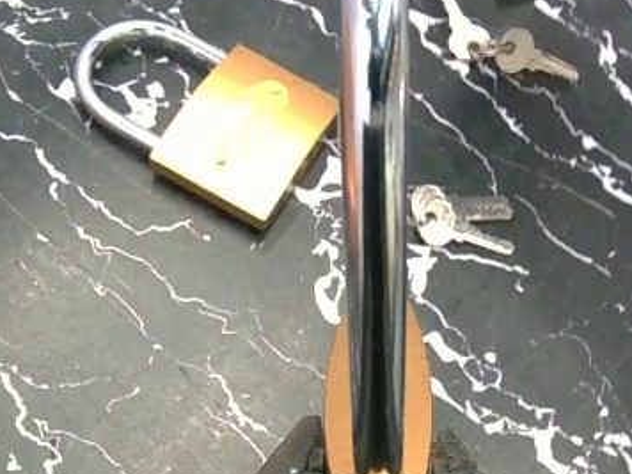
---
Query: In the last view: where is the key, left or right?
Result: Right.
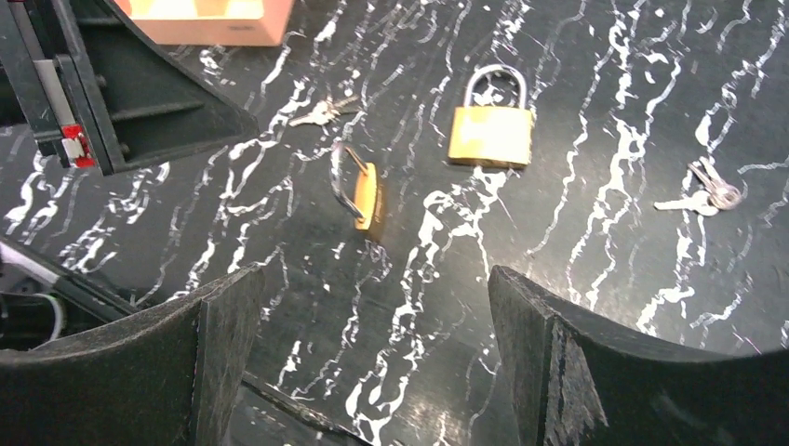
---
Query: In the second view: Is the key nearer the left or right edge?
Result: Right.
